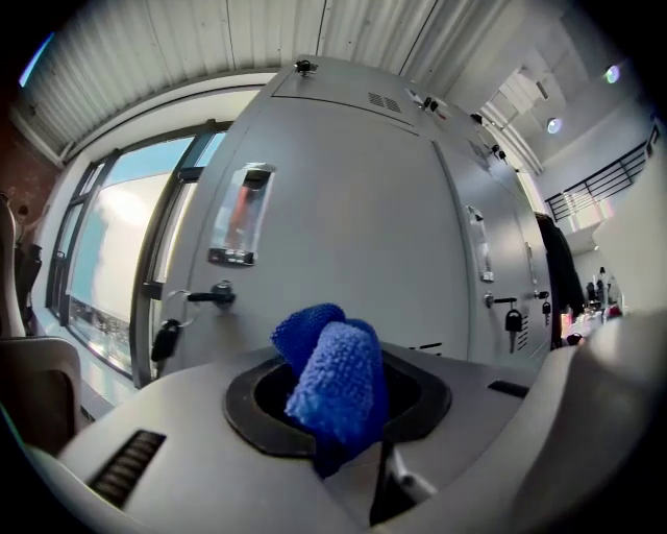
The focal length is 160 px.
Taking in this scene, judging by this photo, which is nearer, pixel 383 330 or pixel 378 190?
pixel 383 330

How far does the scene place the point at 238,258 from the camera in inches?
4.56

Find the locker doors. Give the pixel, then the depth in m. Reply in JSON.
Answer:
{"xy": [354, 229], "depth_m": 0.142}

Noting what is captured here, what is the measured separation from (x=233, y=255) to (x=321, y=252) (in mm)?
73

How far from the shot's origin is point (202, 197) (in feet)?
0.39

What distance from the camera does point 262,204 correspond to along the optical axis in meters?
0.13

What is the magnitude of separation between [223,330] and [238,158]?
0.17 m

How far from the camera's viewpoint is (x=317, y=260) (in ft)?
0.42

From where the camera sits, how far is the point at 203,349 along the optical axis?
0.307ft

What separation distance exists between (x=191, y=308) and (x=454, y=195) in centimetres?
33.7

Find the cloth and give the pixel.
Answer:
[337, 381]

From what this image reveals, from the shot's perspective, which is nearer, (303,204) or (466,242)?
(303,204)

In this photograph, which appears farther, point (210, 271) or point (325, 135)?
point (325, 135)

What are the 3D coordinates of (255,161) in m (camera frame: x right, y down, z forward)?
(-0.083, -0.110, 0.139)

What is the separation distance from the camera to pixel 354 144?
171mm

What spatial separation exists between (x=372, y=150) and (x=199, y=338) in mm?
270

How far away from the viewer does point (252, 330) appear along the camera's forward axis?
0.11m

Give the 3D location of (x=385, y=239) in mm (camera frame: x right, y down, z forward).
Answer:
(49, -25, 147)

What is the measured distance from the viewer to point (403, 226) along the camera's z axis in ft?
0.51
